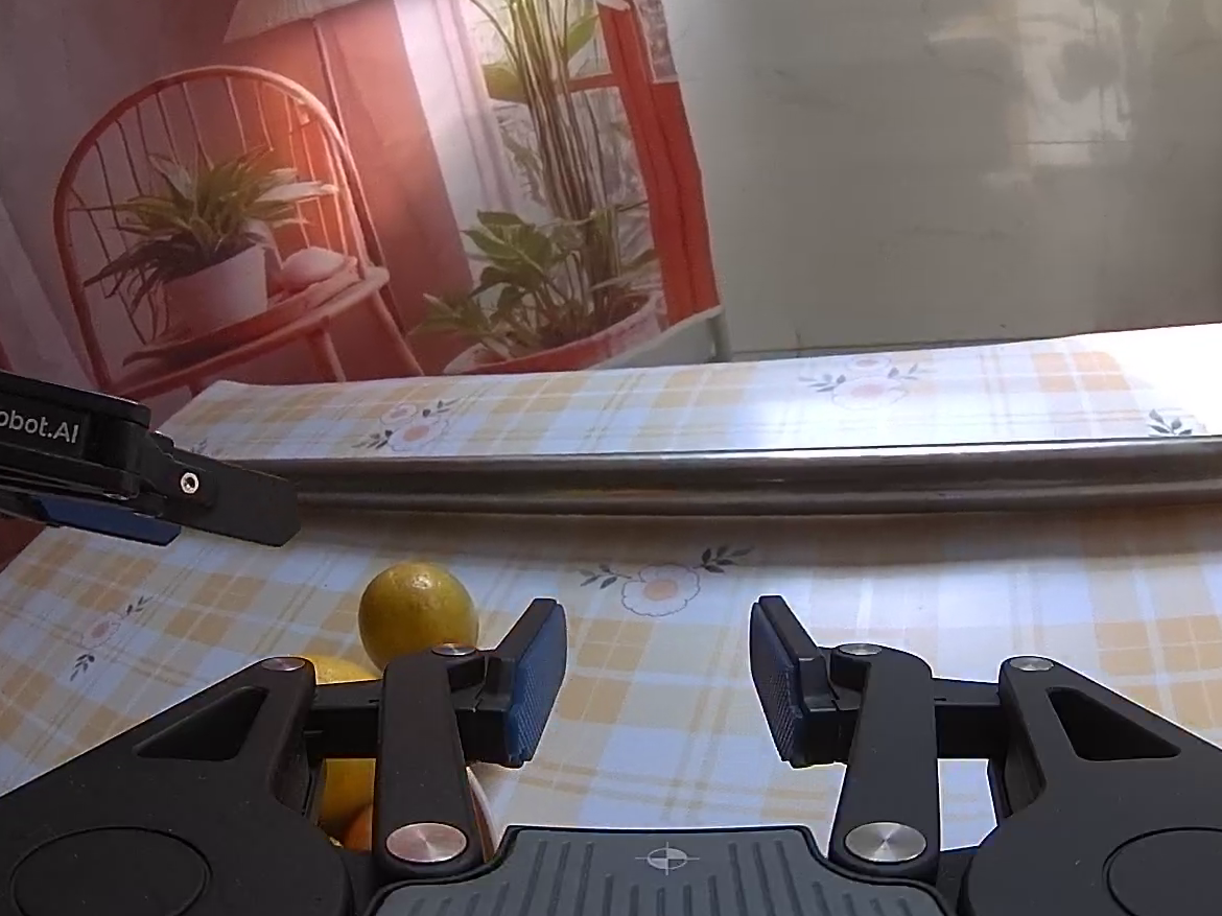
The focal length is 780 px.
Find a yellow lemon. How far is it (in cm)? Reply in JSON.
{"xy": [412, 608], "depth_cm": 26.5}
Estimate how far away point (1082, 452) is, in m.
0.272
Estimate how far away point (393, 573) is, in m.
0.274
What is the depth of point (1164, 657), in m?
0.212
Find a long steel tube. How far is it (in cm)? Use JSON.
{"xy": [1143, 472], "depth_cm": 26.3}
